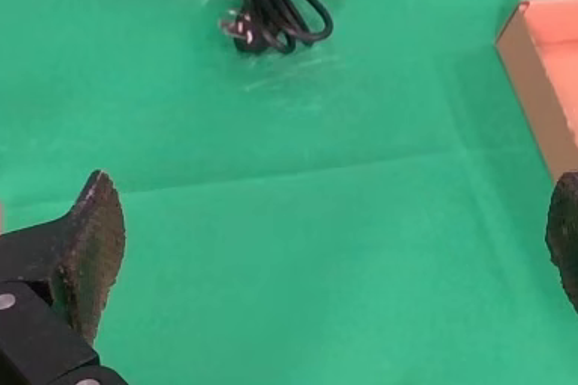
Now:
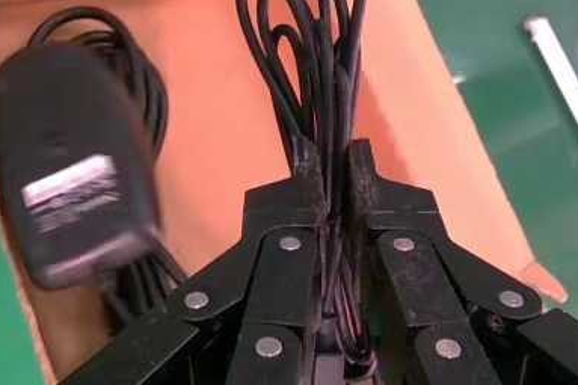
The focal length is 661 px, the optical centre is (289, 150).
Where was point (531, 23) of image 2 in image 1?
out of view
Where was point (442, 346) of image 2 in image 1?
on the gripper
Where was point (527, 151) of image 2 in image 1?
out of view
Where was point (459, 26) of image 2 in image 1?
out of view
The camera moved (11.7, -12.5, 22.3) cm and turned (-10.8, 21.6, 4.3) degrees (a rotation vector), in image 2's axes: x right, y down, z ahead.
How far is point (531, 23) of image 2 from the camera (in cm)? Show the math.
Match in image 1: out of view, so can't triangulate
Depth by eye ≈ 168.0 cm
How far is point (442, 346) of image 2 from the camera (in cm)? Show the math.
Match in image 1: it moves with the camera, so can't triangulate
Depth by eye ≈ 8.7 cm
